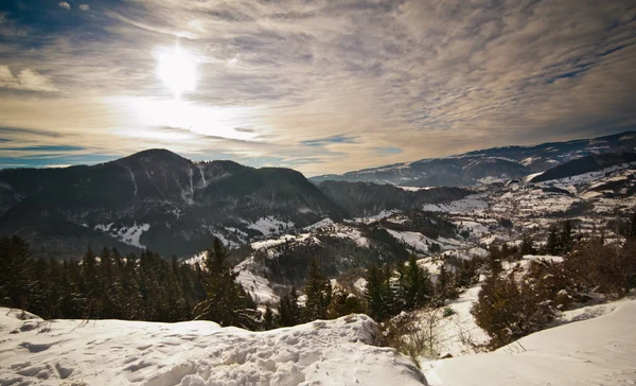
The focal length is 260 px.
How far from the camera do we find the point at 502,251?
7794cm

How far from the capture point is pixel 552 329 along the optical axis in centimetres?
1312

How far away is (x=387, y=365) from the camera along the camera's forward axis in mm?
7219

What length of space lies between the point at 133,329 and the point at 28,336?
3.20m

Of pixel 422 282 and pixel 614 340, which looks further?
pixel 422 282

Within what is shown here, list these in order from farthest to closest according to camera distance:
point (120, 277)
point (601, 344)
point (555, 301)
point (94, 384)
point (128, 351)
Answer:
point (120, 277)
point (555, 301)
point (601, 344)
point (128, 351)
point (94, 384)

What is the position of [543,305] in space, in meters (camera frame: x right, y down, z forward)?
(15.60, 7.82, 18.06)

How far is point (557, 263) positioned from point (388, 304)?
1056 inches

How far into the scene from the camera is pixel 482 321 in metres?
21.8

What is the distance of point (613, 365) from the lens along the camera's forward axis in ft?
26.8

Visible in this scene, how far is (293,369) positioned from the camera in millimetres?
7125

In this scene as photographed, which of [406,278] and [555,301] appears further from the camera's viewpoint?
[406,278]

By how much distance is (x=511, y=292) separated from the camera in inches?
793

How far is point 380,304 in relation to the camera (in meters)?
47.4

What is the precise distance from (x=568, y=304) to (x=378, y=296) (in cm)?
3039

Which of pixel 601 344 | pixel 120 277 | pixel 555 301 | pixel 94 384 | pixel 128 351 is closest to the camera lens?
pixel 94 384

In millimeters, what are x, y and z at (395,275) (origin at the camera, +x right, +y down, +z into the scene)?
(16911, 17831, 56594)

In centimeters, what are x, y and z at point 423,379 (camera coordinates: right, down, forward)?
(285, 503, 705)

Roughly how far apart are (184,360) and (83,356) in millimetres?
3326

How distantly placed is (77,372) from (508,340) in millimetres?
22457

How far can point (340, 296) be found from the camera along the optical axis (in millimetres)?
27500

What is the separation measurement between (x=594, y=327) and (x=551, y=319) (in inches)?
261

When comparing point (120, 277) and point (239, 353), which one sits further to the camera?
point (120, 277)
